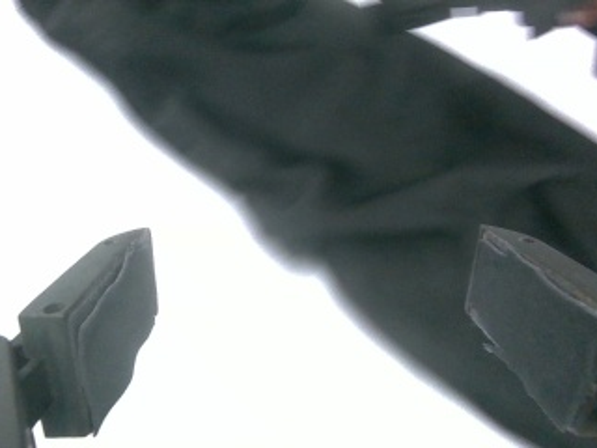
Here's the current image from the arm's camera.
Operator: Compute the depth of the spot at <83, 219> in camera coordinates.
[1] 547 mm [2] 975 mm [3] 172 mm [4] 307 mm
Robot: [3]
Operator: Which one is closer to the lens, the spot at <4, 284> or the spot at <101, 202>, in this image?
[1] the spot at <4, 284> [2] the spot at <101, 202>
Robot: [1]
Operator: I want to know how far the spot at <540, 329> is from the camera.
[1] 8 mm [2] 78 mm [3] 37 mm [4] 18 mm
Robot: [2]
Operator: What's the depth to the spot at <387, 396>?
[1] 68 mm [2] 172 mm [3] 108 mm [4] 42 mm
Robot: [2]
Operator: If I'm looking through this camera, how far away is the spot at <8, 81>?
[1] 195 mm [2] 285 mm [3] 610 mm [4] 417 mm
Robot: [1]
